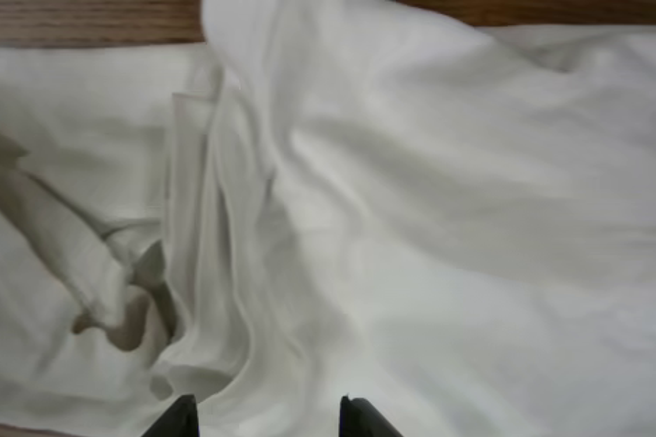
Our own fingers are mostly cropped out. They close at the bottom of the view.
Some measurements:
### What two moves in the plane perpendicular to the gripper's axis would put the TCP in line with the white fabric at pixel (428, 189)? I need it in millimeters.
right 49; up 27

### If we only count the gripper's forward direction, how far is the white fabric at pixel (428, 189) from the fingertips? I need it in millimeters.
73

